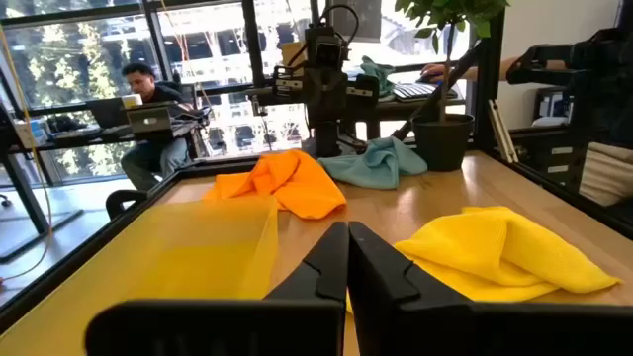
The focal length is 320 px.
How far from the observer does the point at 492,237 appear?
325 mm

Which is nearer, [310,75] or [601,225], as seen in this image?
[601,225]

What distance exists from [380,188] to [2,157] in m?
2.687

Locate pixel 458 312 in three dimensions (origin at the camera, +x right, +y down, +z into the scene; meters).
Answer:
(0.017, 0.016, 0.038)

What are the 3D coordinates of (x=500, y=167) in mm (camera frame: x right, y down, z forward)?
(361, -27, 634)

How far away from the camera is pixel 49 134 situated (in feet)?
6.724

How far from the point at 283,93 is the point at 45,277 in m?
0.440

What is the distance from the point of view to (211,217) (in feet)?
1.502

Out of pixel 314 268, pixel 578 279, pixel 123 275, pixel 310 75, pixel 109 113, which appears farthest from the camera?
pixel 109 113

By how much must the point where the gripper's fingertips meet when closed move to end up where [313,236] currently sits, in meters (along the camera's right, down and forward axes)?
(-0.020, 0.063, 0.363)

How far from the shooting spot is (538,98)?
3.098m

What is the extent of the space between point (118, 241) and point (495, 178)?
0.612 m

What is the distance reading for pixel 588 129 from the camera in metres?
0.743

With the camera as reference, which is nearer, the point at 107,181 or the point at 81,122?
the point at 81,122

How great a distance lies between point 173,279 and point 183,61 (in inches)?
136.47

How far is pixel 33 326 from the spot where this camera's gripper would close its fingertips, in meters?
0.334

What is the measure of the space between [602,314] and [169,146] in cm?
270.6

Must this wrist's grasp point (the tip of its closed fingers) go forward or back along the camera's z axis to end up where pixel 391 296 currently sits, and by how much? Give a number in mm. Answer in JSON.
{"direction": "back", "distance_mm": 49}

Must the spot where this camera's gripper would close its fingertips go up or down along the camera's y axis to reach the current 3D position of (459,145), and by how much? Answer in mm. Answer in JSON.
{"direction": "up", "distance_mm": 87}

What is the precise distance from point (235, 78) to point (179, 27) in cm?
74.3

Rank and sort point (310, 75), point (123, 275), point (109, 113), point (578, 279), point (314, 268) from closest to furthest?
1. point (314, 268)
2. point (578, 279)
3. point (123, 275)
4. point (310, 75)
5. point (109, 113)

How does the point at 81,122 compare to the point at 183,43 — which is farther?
the point at 183,43

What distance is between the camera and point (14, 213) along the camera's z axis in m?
3.073

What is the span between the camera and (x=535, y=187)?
21.19 inches

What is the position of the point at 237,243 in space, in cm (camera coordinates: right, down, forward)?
(-12.0, 9.2, 47.1)

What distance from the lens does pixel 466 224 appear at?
346mm

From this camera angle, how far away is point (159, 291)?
392mm
